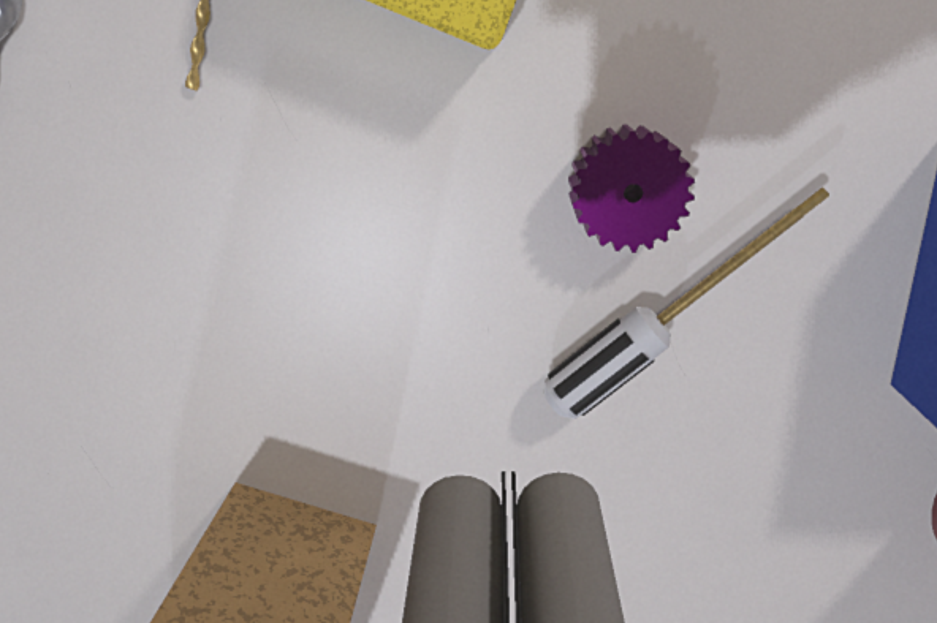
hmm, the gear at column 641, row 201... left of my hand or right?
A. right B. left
A

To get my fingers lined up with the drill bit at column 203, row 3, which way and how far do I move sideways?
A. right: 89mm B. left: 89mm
B

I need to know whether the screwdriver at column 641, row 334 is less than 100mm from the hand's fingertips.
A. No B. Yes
A

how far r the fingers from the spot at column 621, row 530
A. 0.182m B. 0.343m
A

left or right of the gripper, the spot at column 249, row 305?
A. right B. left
B

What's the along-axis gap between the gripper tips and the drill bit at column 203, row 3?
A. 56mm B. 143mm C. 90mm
B

